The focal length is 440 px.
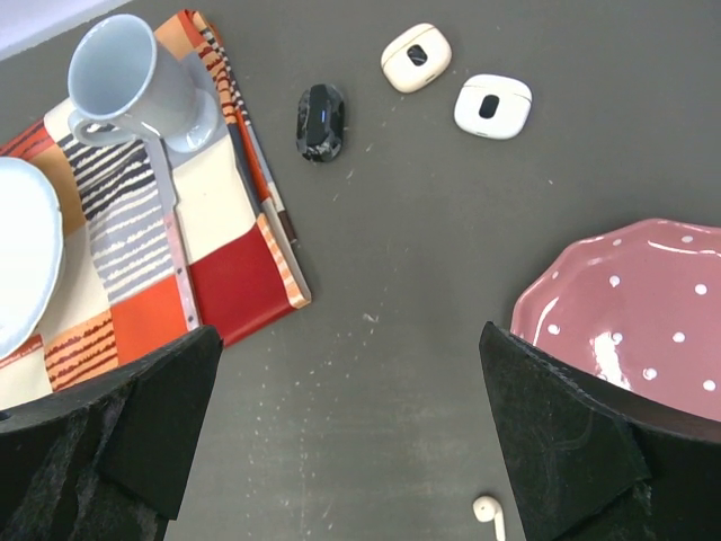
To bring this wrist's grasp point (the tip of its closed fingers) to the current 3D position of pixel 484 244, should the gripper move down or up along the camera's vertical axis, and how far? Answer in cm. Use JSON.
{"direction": "up", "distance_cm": 4.3}

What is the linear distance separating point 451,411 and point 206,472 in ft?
0.711

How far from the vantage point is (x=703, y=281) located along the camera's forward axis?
28.2 cm

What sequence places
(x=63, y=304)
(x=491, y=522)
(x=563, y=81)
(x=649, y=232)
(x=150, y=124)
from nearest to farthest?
(x=649, y=232), (x=491, y=522), (x=563, y=81), (x=150, y=124), (x=63, y=304)

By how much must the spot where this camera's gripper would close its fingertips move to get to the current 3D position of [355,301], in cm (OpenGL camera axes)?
(0.0, -0.2, -20.9)

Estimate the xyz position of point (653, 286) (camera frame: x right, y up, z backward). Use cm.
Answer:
(19.5, -0.8, -29.1)

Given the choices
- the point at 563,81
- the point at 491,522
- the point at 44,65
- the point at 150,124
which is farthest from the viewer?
the point at 44,65

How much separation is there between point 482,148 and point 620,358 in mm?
181

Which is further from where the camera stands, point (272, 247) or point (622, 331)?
point (272, 247)

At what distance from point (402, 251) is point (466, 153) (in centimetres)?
9.2

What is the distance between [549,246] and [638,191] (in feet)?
0.233

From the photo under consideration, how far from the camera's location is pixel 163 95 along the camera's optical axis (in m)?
0.346

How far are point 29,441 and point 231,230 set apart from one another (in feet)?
1.124

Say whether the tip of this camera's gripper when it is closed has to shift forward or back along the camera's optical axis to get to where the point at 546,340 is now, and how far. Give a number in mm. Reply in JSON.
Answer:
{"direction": "forward", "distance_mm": 155}

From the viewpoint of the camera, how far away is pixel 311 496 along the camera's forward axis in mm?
348

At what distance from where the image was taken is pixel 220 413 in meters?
0.380

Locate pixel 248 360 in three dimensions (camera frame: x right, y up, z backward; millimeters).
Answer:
(-96, -74, -379)

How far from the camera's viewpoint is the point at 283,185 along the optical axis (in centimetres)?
39.1

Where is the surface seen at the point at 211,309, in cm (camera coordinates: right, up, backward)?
(-13.2, -3.1, -38.9)

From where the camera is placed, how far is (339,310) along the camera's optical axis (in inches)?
14.22

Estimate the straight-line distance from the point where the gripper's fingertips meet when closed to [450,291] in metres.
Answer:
0.202

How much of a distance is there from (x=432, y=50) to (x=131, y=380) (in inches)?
13.24

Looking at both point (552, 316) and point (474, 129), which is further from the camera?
point (474, 129)

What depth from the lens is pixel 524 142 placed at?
337 millimetres

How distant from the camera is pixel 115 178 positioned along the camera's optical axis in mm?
440

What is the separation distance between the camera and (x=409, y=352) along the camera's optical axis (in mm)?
341

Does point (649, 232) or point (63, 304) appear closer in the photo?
point (649, 232)
